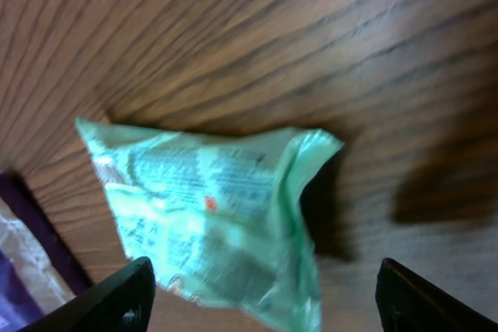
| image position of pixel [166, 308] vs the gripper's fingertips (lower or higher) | Lower. |
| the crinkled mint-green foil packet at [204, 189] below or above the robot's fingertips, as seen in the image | Above. |
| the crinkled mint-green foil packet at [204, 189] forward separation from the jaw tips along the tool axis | 3.3 centimetres. |
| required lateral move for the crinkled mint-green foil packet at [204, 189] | Left. |
